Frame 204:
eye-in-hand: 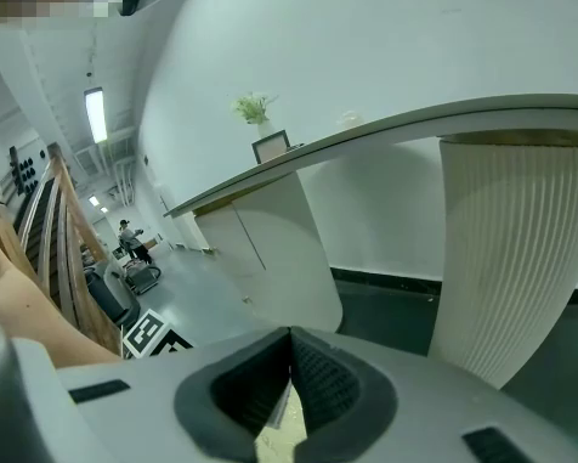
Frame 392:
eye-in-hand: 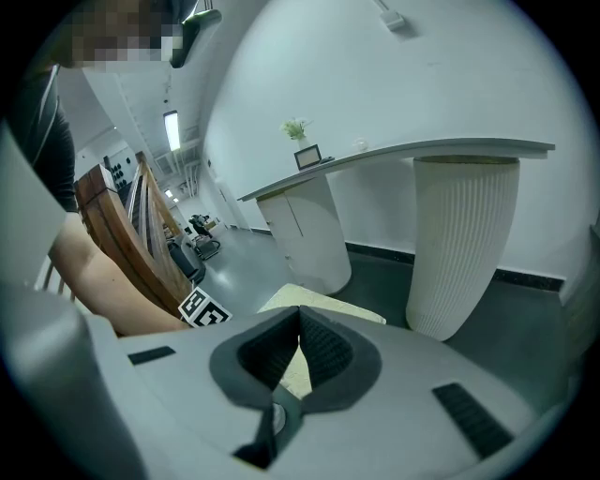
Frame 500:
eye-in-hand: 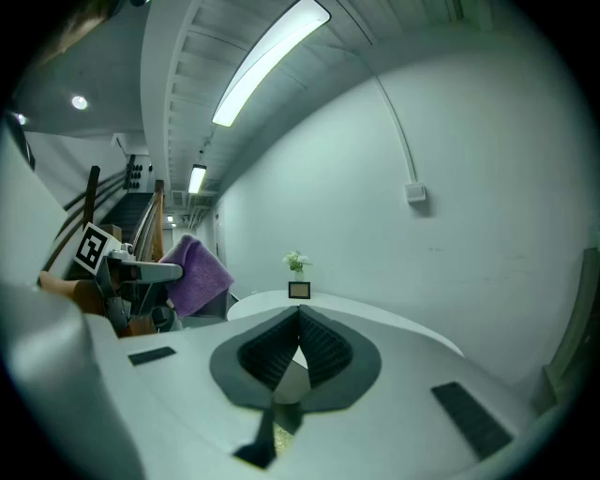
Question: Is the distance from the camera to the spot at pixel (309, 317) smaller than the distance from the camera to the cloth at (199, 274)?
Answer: yep

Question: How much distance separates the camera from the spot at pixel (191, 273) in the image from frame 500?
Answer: The spot at pixel (191, 273) in the image from frame 500 sits about 20.0 cm away.

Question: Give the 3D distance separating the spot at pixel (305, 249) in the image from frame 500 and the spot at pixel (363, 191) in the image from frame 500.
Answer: roughly 58.5 cm

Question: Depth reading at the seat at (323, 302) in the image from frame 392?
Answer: Maybe 37.4 cm.

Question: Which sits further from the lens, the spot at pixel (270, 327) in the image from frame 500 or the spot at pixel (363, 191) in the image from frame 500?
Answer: The spot at pixel (363, 191) in the image from frame 500 is farther.

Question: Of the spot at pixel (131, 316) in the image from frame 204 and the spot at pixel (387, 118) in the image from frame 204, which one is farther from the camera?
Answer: The spot at pixel (131, 316) in the image from frame 204.

